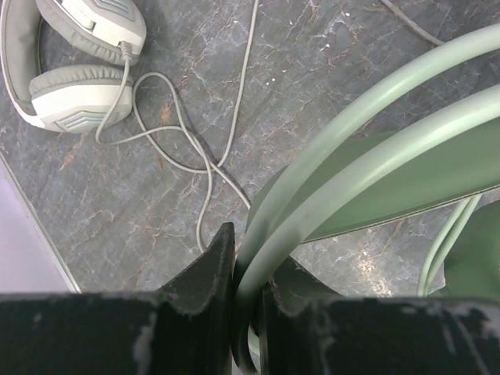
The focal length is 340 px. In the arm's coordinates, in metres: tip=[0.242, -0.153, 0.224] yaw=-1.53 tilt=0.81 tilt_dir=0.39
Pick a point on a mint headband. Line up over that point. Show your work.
Mint headband: pixel (445, 172)
Spot straight below the gripper: (319, 179)
Offset right in the picture ≈ 0.071 m
Offset up in the picture ≈ 0.029 m
Picture right, in the arm's axes = (cos(yaw), sin(yaw)) = (cos(-1.53), sin(-1.53)) = (0.041, -0.999)
Picture up, in the arm's axes = (-sin(yaw), cos(yaw)) = (0.999, 0.041)
Move = offset right * picture right + offset up * picture up = 0.071 * (0.041, -0.999) + 0.029 * (0.999, 0.041) = (0.032, -0.070) m
Goal = tip + move = (0.242, -0.153) + (0.032, -0.070) = (0.274, -0.223) m
Distance to move = sqrt(0.032^2 + (-0.070)^2) = 0.077 m
Lined up before moving (within 0.02 m)? 0.077 >= 0.02, so no
